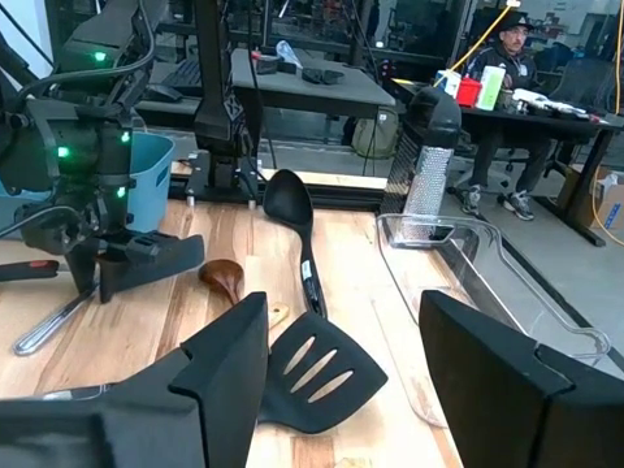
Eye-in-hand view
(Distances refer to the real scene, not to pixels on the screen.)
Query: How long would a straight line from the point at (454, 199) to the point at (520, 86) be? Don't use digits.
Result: Ninety-nine centimetres
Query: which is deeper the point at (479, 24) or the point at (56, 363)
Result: The point at (479, 24)
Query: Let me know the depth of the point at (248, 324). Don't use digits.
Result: Eight centimetres
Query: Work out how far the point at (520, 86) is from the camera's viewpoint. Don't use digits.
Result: Two hundred ninety-eight centimetres
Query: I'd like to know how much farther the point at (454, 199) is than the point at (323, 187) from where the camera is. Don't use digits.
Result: Two hundred sixty-six centimetres
